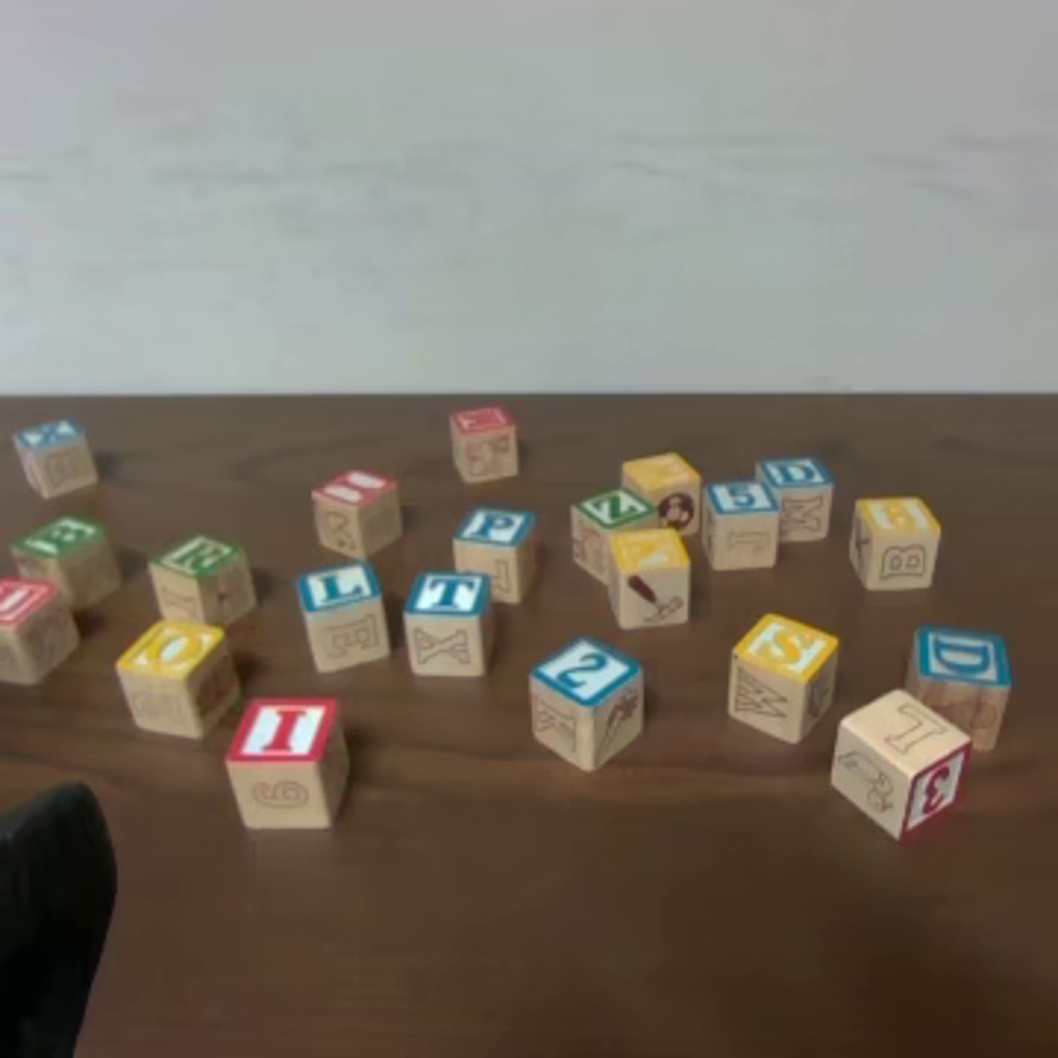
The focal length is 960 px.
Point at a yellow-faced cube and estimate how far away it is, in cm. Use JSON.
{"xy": [780, 695], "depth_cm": 34.1}
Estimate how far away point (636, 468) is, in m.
0.47
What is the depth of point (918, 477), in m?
0.52
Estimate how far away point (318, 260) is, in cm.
59.0
